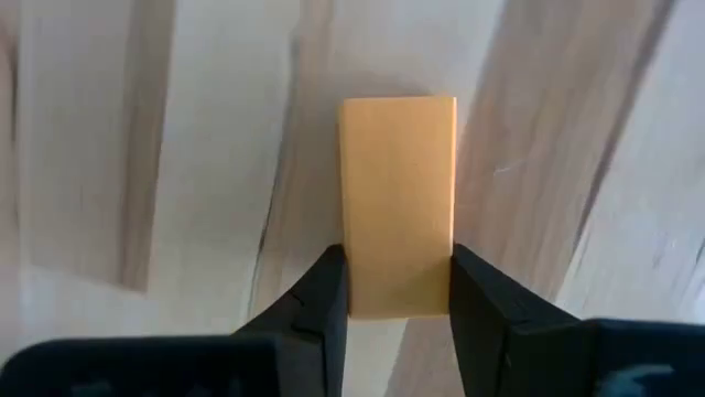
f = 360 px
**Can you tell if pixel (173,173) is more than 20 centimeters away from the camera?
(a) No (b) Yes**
(a)

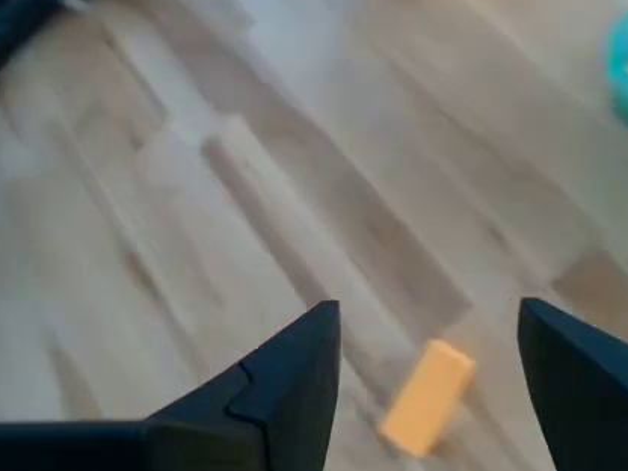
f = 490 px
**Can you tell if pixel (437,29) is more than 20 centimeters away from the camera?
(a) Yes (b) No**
(a)

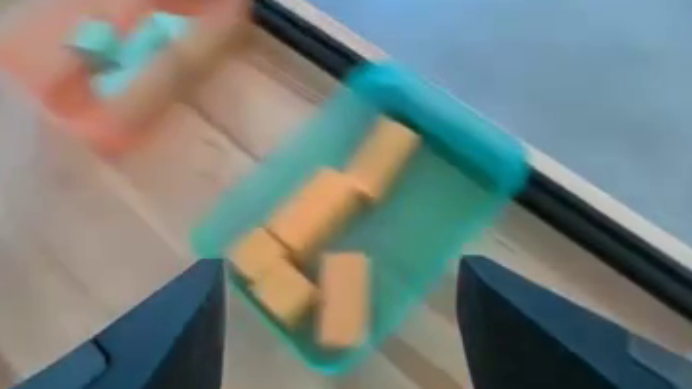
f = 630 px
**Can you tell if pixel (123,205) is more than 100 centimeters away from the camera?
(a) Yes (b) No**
(b)

